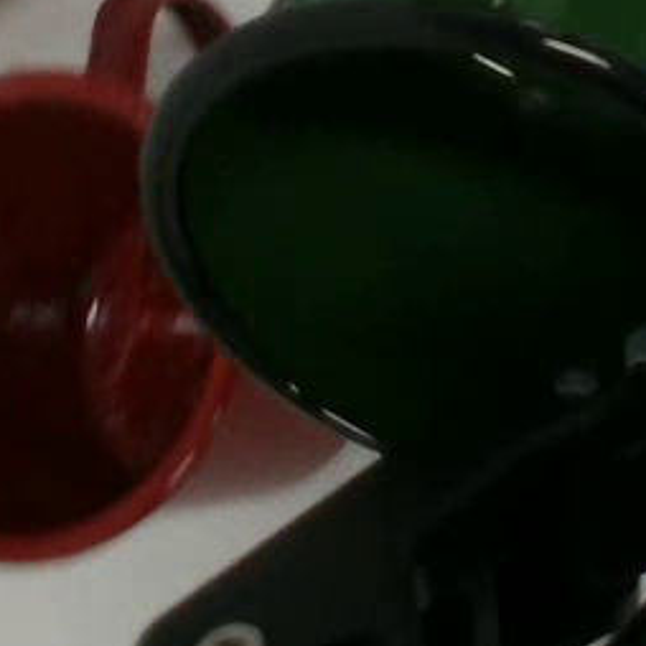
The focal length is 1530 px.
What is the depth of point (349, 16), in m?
0.159
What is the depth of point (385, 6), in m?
0.157
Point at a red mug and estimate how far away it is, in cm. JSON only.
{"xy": [6, 347], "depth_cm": 37.3}
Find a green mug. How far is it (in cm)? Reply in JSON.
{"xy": [542, 11], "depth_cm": 16.2}
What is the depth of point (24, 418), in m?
0.371
